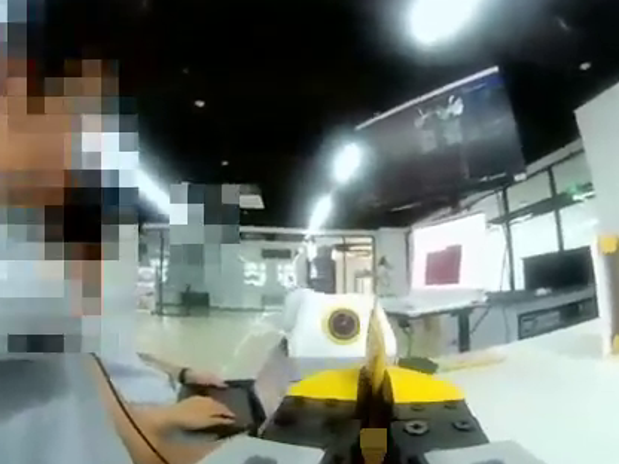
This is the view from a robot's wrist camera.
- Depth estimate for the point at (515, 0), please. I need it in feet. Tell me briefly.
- Close to 5 ft.
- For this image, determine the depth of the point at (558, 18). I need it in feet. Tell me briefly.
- Roughly 4 ft.
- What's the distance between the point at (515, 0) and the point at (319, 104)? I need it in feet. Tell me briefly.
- ~7 ft
